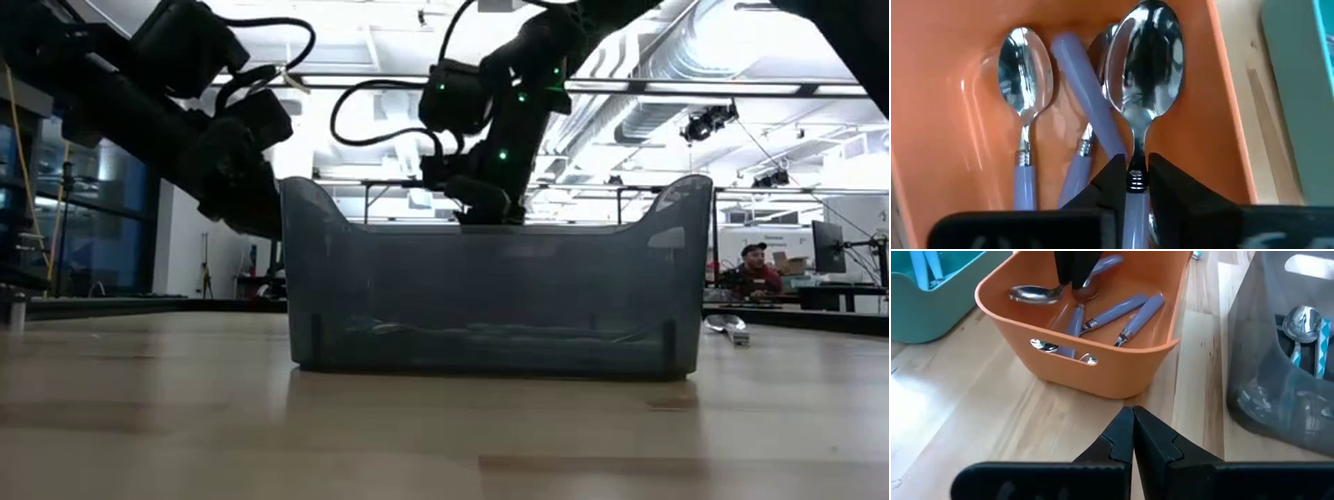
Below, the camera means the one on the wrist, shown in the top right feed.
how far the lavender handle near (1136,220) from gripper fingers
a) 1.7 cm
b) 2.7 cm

b) 2.7 cm

